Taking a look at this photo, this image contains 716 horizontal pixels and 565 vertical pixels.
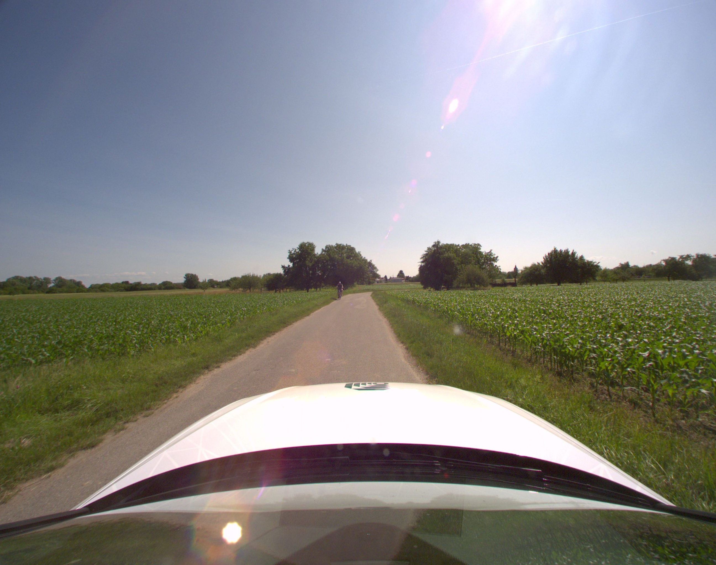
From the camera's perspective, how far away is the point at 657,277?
69.2 meters

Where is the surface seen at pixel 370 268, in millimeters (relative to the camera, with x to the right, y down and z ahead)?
(1930, -3215, 72389)

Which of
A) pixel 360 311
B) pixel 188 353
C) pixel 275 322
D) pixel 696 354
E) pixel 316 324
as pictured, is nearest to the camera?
pixel 696 354

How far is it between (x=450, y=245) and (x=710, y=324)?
48.2m

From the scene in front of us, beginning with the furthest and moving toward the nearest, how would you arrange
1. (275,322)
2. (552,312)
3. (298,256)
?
(298,256)
(552,312)
(275,322)

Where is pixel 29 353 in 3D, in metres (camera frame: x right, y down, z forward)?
(-9.04, 1.95, 7.25)

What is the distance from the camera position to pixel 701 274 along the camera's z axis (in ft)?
215

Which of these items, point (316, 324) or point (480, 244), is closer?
point (316, 324)

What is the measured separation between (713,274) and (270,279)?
4621 inches

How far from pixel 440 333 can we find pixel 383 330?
7.46 ft

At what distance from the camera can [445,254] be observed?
54885mm

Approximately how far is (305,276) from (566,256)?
205 ft

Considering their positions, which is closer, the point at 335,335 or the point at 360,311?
the point at 335,335

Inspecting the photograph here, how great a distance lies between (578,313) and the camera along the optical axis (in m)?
11.5

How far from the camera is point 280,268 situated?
231 ft

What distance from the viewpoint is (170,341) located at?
9.48 meters

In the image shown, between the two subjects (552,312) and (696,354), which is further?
(552,312)

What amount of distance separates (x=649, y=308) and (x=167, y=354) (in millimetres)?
20026

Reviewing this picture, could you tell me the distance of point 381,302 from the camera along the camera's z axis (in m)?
18.2

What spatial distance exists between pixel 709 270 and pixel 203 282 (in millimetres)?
125516

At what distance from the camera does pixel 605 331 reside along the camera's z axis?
24.4ft

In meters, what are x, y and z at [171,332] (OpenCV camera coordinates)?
(-7.57, 2.01, 10.59)

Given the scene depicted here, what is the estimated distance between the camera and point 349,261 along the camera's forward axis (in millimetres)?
64726
